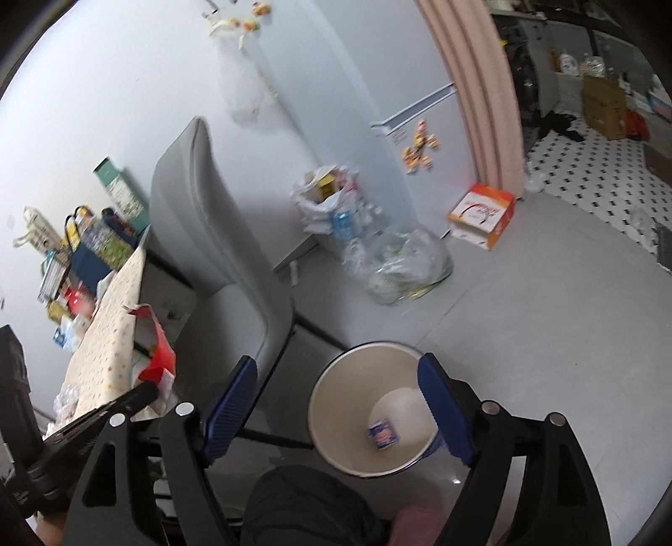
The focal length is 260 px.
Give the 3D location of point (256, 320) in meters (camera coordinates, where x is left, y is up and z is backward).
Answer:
(0.195, -0.081, -0.612)

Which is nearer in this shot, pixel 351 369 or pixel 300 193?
pixel 351 369

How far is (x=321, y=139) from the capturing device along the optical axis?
944 mm

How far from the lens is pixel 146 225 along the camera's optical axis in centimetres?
82.3

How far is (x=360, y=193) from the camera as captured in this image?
1.059 m

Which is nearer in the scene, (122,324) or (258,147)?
(122,324)

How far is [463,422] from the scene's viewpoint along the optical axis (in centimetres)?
6.7

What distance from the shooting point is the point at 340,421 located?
0.498 meters

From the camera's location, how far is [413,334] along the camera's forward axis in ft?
2.877

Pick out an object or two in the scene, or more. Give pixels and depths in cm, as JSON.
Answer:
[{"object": "waste bin", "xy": [336, 378], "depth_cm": 48.4}, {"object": "pink curtain", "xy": [478, 95], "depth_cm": 64.2}]

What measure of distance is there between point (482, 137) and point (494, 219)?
34.9 centimetres

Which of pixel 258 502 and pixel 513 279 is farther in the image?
pixel 513 279

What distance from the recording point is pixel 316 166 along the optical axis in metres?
1.165

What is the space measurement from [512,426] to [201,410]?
0.340 ft

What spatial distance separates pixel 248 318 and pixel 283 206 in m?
0.729

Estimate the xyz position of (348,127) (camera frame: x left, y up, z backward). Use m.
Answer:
(-0.042, 0.547, -0.756)

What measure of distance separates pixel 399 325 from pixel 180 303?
3.450 ft

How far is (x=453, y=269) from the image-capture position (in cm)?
94.2
